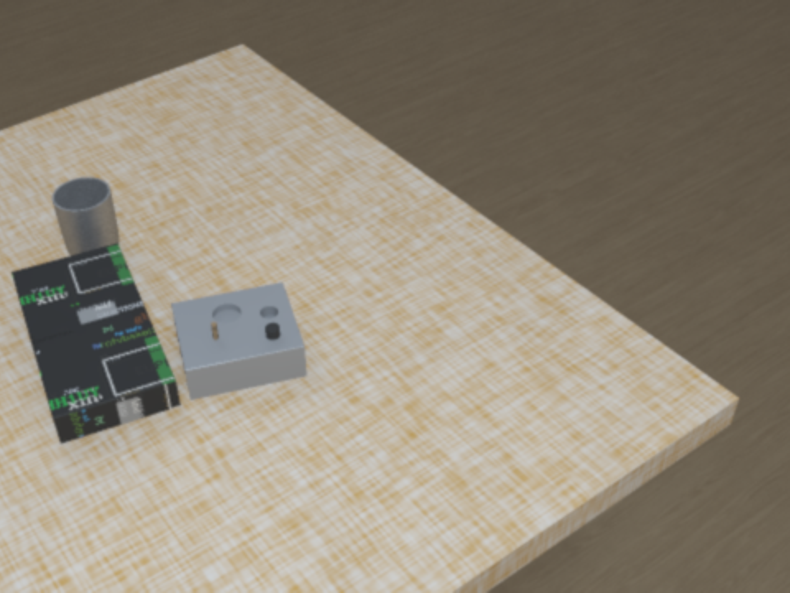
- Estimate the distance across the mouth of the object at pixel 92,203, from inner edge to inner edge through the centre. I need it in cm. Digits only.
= 4.2
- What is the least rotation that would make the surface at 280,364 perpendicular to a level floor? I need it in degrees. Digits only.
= 0
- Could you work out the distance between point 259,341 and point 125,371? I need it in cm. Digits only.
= 9.2
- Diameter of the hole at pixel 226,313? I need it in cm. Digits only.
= 2.1
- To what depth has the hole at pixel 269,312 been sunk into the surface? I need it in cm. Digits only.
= 0.9
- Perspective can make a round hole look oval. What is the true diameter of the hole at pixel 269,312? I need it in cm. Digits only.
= 1.3
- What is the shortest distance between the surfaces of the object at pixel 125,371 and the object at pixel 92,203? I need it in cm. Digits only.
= 1.9
